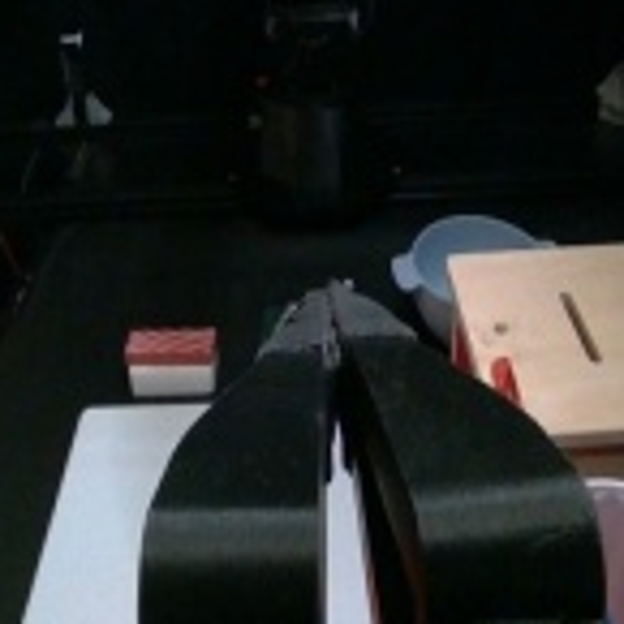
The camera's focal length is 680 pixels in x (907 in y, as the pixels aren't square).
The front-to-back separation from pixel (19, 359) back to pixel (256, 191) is fifteen centimetres.
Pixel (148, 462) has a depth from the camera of fifty-two centimetres.
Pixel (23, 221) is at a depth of seventy-seven centimetres.
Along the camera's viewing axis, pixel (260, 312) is sixty-six centimetres out.
